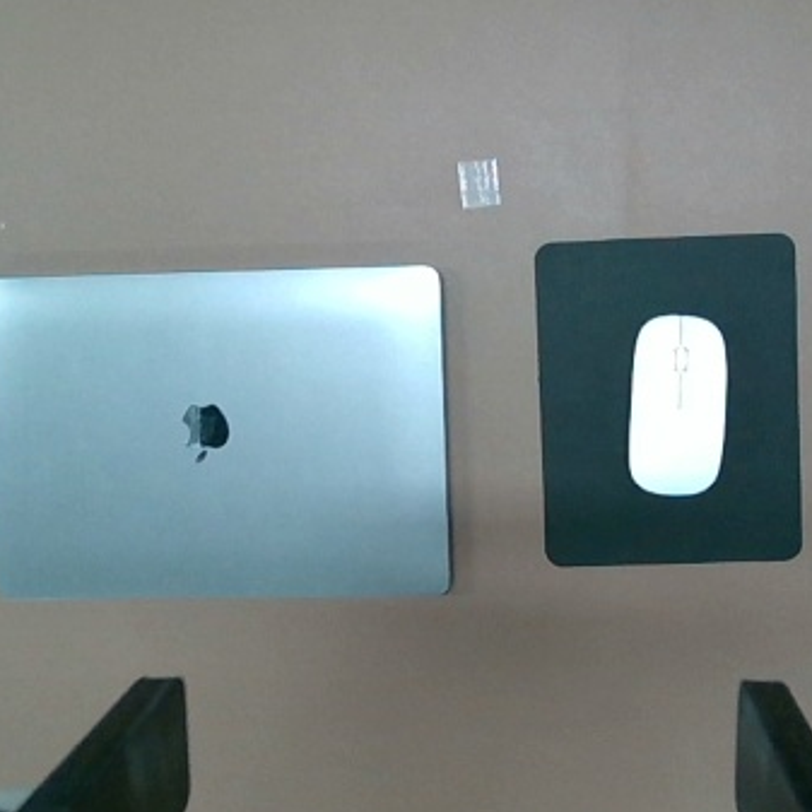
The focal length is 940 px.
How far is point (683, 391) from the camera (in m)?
0.591
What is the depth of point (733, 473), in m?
0.592
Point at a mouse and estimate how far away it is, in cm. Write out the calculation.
Location: (678, 393)
Endpoints: (678, 316), (678, 495)
Apparent size = 495 - 316 = 179 px
True size: about 11.3 cm
Distance from the camera = focal length * true size / apparent size = 940 * 11.3 / 179 = 59.3 cm
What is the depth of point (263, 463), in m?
0.597
